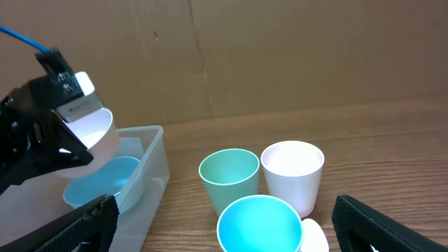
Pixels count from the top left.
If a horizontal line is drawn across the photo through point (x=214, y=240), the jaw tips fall above it.
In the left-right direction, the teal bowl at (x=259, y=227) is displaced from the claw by 3.9 cm right.
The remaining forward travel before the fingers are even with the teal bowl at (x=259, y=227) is 10.3 cm.
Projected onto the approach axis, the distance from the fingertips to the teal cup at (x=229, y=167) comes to 20.4 cm.
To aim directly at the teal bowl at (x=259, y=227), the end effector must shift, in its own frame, down.
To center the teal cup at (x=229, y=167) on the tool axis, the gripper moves 0.9 cm right and 12.3 cm down.
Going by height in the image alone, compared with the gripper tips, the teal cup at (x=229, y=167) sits higher.
